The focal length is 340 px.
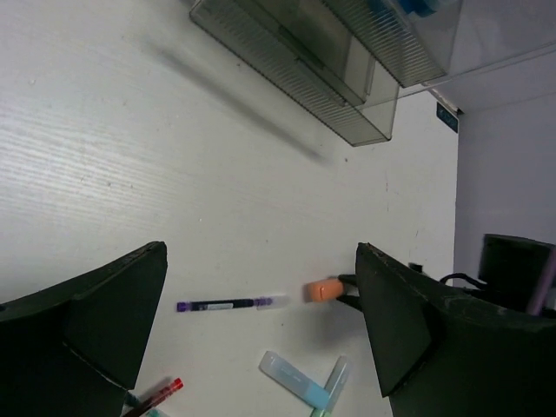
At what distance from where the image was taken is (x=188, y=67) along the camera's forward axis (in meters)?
0.344

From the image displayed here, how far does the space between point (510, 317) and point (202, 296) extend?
30.8 cm

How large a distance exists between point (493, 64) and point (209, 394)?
1.462 feet

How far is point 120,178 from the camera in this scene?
0.298 meters

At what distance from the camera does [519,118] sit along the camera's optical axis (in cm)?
72.9

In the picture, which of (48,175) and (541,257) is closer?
(48,175)

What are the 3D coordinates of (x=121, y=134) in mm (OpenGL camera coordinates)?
(-133, 68, -299)

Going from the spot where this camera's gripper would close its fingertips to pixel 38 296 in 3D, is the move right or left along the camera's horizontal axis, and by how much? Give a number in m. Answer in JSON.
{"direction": "left", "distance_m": 0.054}

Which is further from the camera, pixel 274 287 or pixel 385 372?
pixel 274 287

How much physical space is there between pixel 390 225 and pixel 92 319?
542 mm

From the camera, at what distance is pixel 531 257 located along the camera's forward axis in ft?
1.126

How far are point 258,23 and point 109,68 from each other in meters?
0.137

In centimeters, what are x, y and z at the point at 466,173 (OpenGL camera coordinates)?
(45.6, 9.0, -79.3)

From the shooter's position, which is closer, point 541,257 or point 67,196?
point 67,196

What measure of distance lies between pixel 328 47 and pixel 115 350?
373mm

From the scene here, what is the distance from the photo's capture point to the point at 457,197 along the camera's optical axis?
2.609 ft

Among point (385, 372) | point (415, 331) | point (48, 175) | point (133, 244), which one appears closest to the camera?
point (415, 331)

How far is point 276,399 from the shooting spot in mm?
400

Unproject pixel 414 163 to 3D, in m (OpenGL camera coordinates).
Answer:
(0.269, 0.090, -0.636)

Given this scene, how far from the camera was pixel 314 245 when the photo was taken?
1.478 ft

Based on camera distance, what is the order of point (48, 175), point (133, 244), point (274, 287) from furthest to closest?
1. point (274, 287)
2. point (133, 244)
3. point (48, 175)

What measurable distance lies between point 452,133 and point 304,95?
1.810ft

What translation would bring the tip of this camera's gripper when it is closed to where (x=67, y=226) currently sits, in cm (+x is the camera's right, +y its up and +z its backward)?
(-15.8, 0.5, -12.0)

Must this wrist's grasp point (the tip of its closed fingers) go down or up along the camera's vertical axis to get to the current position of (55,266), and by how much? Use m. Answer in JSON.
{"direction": "down", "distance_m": 0.026}

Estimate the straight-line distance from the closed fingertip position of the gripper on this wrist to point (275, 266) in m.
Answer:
0.262

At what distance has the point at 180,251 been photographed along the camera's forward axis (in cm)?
33.1

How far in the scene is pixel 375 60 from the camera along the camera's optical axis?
0.382 m
